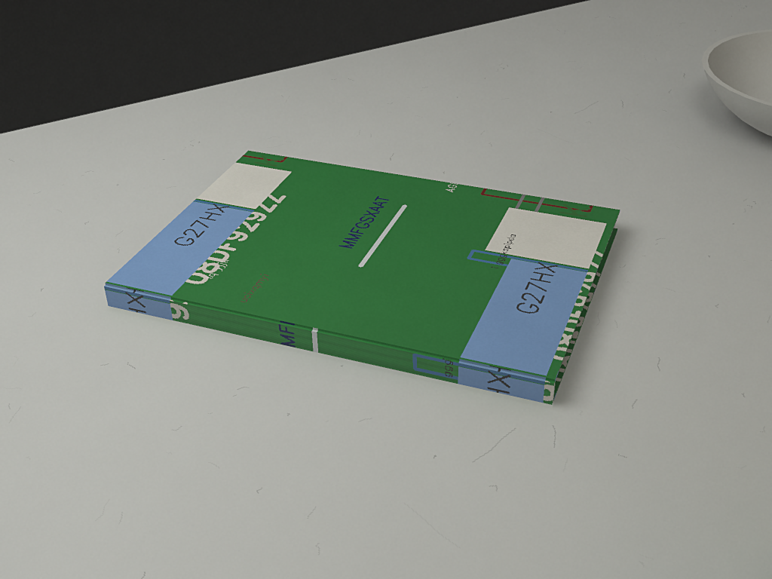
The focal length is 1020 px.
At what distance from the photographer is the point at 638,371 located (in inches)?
14.14

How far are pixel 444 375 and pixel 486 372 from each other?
16mm

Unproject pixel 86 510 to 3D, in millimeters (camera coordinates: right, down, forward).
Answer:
(-91, 67, 310)

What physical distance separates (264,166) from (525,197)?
0.401ft

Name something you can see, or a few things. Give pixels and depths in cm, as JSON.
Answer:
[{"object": "book", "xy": [380, 271], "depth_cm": 39.7}]

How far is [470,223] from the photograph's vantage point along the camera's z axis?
426 millimetres

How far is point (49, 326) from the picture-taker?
0.389 meters

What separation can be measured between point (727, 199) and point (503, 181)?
0.102 metres

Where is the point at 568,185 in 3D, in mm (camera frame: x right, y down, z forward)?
(85, -49, 473)

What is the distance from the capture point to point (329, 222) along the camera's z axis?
1.407ft

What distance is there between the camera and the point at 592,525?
300 mm

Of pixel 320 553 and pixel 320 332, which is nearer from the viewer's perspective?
pixel 320 553

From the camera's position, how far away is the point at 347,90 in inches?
22.47

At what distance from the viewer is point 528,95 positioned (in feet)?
1.835

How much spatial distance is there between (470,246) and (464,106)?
0.160m

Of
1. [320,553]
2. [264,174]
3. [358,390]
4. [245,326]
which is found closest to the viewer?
[320,553]

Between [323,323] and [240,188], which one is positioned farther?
[240,188]

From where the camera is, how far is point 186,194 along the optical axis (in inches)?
18.66
